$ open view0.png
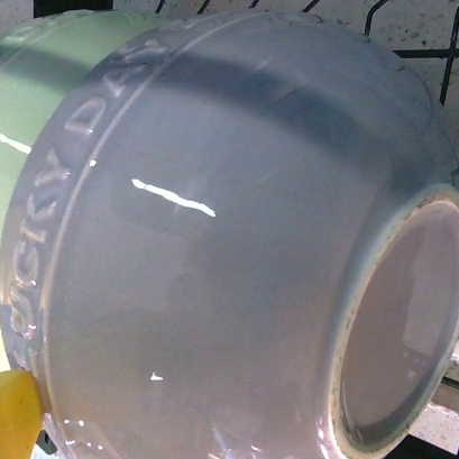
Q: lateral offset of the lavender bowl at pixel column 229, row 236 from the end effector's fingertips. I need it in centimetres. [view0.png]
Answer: 0.6 centimeters to the left
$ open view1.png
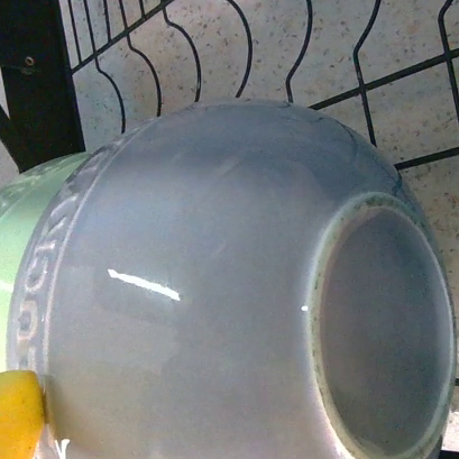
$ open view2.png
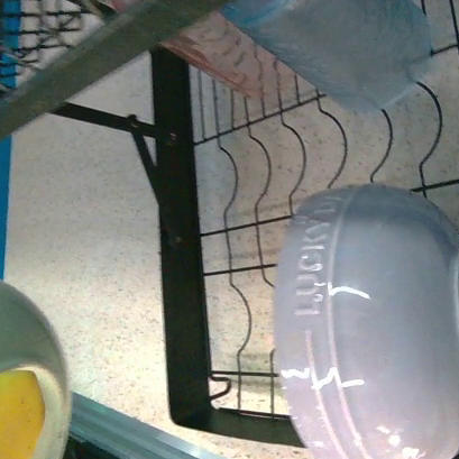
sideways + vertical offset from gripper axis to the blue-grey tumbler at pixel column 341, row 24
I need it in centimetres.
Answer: 4.6 centimeters to the right, 6.7 centimeters up
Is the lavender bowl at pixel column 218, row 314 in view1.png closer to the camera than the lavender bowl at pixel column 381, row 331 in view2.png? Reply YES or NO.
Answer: YES
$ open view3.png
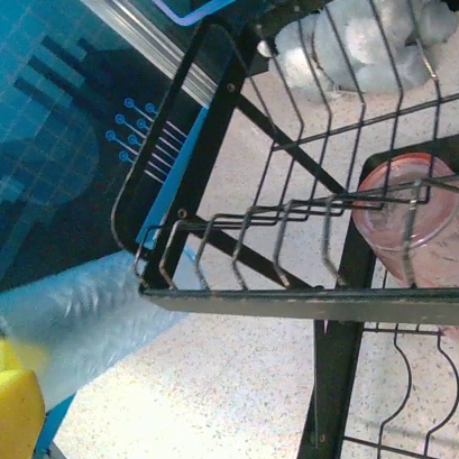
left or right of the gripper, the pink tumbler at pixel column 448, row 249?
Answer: right
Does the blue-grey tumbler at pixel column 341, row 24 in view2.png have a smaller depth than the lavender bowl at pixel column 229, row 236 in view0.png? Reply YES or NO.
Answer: NO
